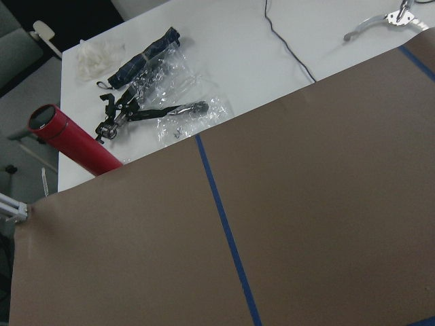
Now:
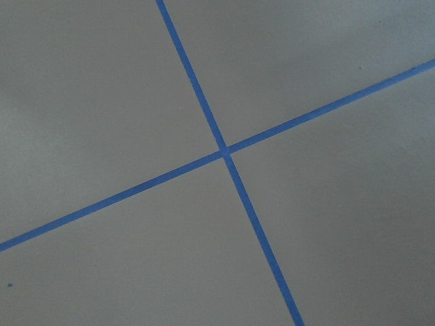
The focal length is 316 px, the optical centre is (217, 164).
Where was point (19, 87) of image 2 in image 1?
[95, 278]
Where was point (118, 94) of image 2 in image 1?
[174, 294]
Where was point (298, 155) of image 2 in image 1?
out of view
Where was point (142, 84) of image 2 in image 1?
[196, 286]
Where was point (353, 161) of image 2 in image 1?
out of view
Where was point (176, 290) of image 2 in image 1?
out of view
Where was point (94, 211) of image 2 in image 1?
out of view
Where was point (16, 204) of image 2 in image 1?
out of view
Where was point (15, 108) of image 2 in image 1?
[88, 297]
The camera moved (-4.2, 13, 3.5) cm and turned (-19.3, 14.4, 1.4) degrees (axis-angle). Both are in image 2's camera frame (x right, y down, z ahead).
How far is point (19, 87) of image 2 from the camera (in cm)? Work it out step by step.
Match in image 1: (95, 278)
Lens distortion: small
Corrected for the turn = (95, 278) rotated by (19.3, -14.4, -1.4) degrees = (6, 178)
Disparity in y = 178 - 87 = 91 px
Pixels from centre = 178 - 164 = 14 px
Depth = (focal length * move down - pixels from centre * move ahead) / disparity = (316 * 13 - 14 * 3.5) / 91 = (4108 - 49) / 91 = 4059 / 91 = 44.6 cm
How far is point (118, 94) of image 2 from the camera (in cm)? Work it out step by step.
Match in image 1: (174, 294)
Lens distortion: small
Corrected for the turn = (174, 294) rotated by (19.3, -14.4, -1.4) degrees = (97, 187)
Disparity in y = 187 - 94 = 93 px
Pixels from centre = 187 - 164 = 23 px
Depth = (focal length * move down - pixels from centre * move ahead) / disparity = (316 * 13 - 23 * 3.5) / 93 = (4108 - 80.5) / 93 = 4027.5 / 93 = 43.3 cm
